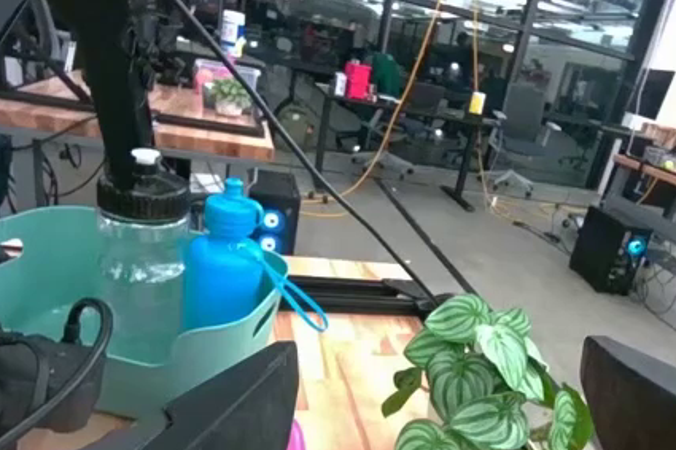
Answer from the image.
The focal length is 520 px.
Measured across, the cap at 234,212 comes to 1.8 inches.
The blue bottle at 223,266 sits 18.3 inches from the camera.
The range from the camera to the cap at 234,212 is 18.0 inches.
